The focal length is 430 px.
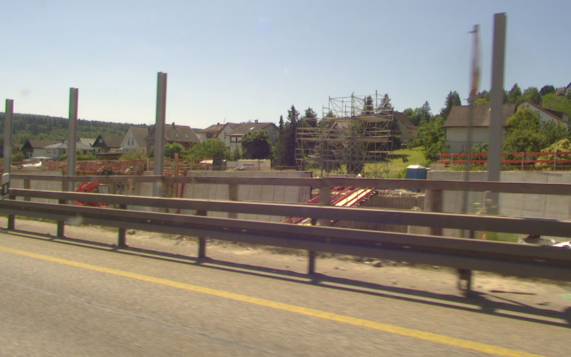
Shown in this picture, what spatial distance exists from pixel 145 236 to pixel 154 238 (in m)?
0.35

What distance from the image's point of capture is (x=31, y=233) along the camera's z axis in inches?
365

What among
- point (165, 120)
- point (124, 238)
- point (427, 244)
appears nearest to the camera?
point (124, 238)

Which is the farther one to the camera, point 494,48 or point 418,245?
point 418,245

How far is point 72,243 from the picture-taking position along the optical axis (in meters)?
8.25

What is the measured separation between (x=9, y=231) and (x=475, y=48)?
982cm

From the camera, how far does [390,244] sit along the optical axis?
30118mm

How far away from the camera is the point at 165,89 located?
558 inches

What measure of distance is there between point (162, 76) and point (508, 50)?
1010 cm

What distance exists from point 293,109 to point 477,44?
207 ft

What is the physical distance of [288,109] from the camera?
67638mm

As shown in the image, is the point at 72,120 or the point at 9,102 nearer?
the point at 72,120

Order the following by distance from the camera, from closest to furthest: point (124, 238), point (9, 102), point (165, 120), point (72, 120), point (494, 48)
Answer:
point (124, 238) → point (494, 48) → point (165, 120) → point (72, 120) → point (9, 102)

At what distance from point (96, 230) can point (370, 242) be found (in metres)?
20.5

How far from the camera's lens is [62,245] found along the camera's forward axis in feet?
26.5

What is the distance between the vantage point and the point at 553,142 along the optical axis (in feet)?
190

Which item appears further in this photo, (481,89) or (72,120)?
(72,120)

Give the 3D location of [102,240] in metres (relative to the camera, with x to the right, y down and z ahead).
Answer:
(-3.50, 1.14, 8.42)

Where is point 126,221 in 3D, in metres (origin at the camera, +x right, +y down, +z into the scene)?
(-2.72, 0.69, 7.50)

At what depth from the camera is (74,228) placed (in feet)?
33.0

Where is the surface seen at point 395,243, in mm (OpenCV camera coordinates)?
(7730, 4364, 30332)

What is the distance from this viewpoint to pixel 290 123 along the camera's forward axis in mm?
67041

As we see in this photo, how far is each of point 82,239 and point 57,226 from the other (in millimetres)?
2156
